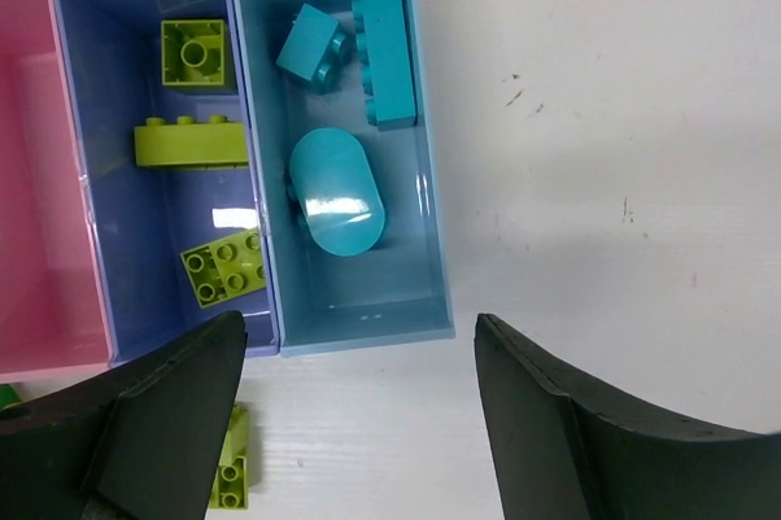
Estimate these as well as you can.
Prompt: To get to the purple-blue container at x=86, y=145, does the lime brick at x=234, y=457 need to travel up or down in the frame?
Response: up

Prompt: which way from the purple-blue container at x=86, y=145 are the jaws in the image, right or left?
Response: right

Prompt: Given that the purple-blue container at x=86, y=145 won't move, must the lime brick at x=234, y=457 go left or right to reach it?
Response: left

